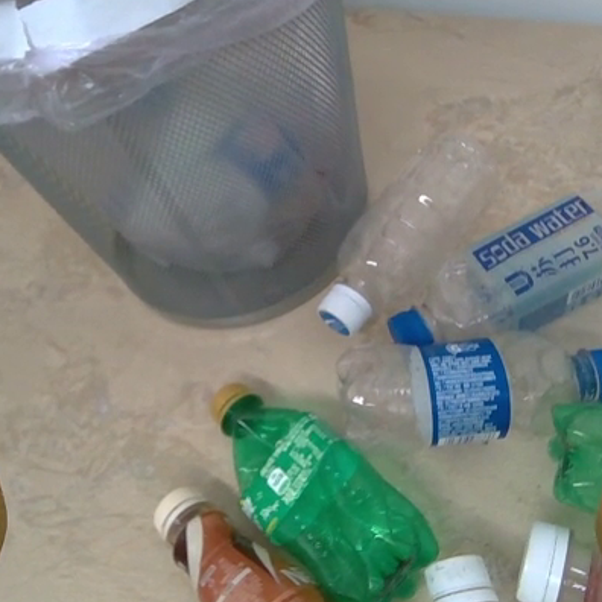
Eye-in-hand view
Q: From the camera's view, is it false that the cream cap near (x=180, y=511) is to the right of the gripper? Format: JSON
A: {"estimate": "yes"}
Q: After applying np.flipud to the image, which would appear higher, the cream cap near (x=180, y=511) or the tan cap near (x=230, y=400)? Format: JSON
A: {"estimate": "the cream cap"}
